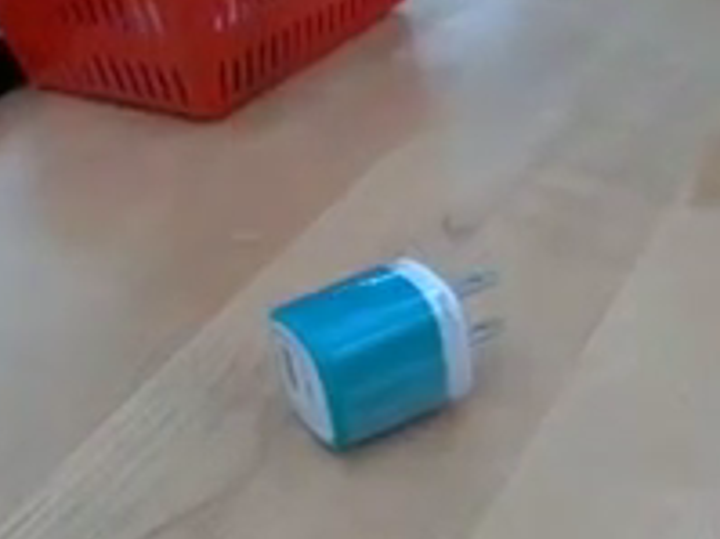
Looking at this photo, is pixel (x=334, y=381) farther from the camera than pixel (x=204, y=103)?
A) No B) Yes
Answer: A
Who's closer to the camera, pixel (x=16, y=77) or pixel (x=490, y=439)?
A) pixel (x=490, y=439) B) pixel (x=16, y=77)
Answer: A
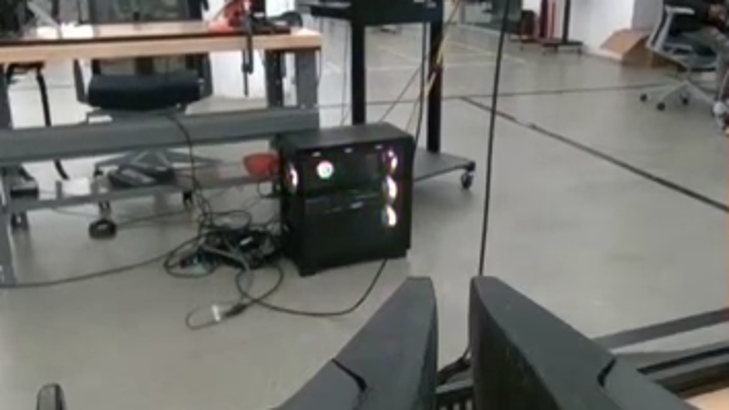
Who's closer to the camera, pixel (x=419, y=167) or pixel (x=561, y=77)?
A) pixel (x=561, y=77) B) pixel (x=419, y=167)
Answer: B
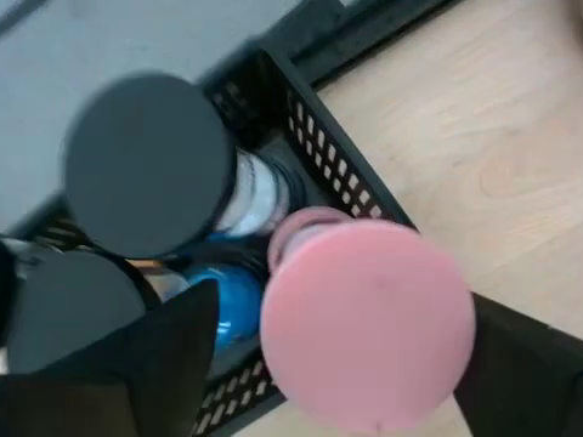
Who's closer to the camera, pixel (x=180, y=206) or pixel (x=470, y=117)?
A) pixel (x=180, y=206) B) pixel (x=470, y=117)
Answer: A
